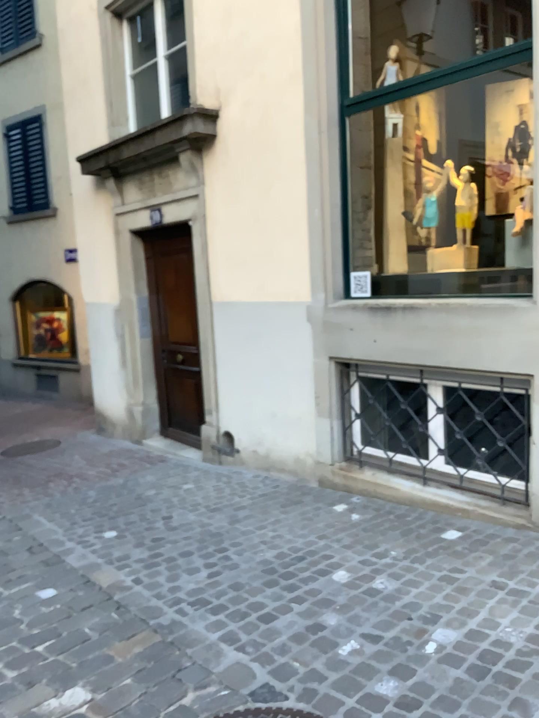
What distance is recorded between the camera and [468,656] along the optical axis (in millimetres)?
2295

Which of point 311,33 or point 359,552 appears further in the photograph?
point 311,33

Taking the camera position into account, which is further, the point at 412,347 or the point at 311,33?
the point at 311,33

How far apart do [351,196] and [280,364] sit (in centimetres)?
145

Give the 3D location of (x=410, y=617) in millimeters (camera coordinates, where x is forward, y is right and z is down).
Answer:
(2598, 609, 1144)

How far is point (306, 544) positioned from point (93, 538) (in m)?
1.41

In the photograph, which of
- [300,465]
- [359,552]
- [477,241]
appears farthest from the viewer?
[300,465]

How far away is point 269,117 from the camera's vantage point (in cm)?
462

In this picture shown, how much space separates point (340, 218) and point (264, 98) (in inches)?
46.5

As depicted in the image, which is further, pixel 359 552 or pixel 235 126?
pixel 235 126

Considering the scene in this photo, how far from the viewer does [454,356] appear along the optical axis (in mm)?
3619

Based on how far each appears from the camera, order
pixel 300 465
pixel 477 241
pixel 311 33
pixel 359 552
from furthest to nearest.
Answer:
pixel 300 465 → pixel 311 33 → pixel 477 241 → pixel 359 552

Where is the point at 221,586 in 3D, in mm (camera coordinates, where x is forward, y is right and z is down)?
(3072, -236, 1196)

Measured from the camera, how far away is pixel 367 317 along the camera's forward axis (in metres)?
4.12

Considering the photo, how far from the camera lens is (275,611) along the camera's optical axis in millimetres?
2773

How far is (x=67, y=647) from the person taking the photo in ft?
8.59

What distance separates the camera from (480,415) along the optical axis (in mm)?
3689

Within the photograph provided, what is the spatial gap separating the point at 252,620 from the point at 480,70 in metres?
3.23

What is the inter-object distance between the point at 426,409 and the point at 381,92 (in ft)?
6.94

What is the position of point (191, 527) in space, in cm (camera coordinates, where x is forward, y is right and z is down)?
(395, -51, 115)

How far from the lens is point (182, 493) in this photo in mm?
4715

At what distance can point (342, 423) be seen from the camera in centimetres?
455

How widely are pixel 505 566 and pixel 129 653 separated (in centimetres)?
180
